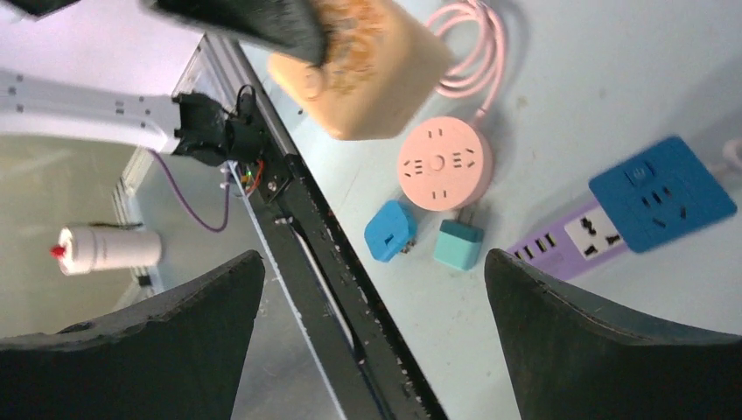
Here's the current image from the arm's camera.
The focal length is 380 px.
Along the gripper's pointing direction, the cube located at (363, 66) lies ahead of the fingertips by 2.2 in.
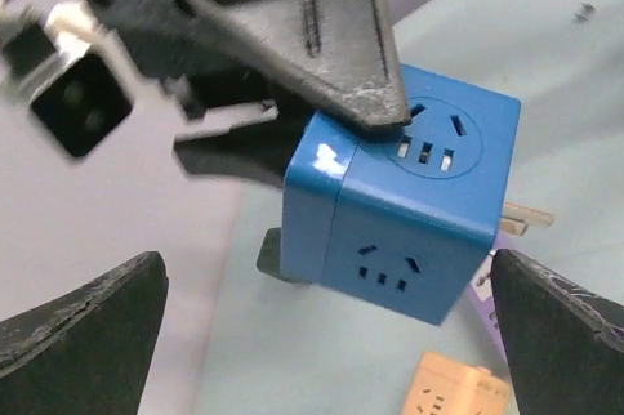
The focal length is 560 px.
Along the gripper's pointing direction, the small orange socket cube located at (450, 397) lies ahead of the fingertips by 2.4 in.
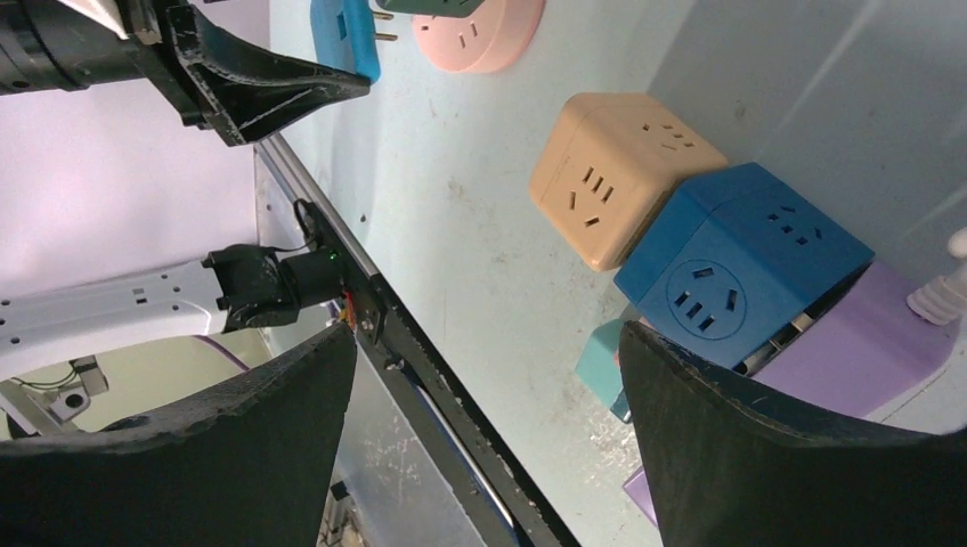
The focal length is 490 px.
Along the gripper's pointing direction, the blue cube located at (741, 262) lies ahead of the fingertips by 1.1 in.
